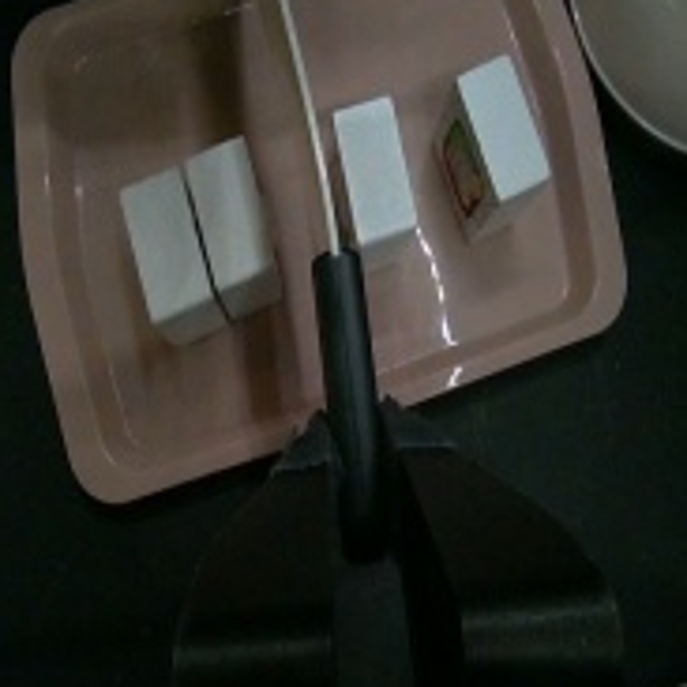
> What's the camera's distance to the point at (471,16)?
259 mm.
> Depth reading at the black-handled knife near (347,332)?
125 mm.
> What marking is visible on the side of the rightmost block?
The side of the rightmost block bears a dark, multicoloured printed picture or label.
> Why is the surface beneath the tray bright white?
It is not white; it is very dark.
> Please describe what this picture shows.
A dark gripper holds a black-handled knife above a pinkish tray containing four white-topped blocks, with part of a pale, round-rimmed dish visible at the upper right.
